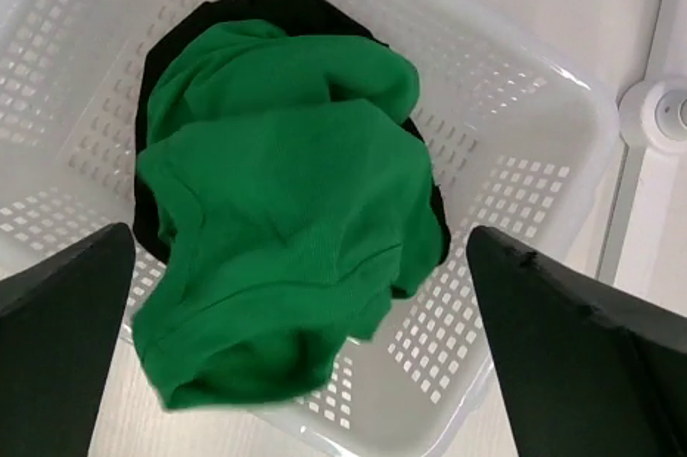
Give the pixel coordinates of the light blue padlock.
This image doesn't seem to have a light blue padlock in it.
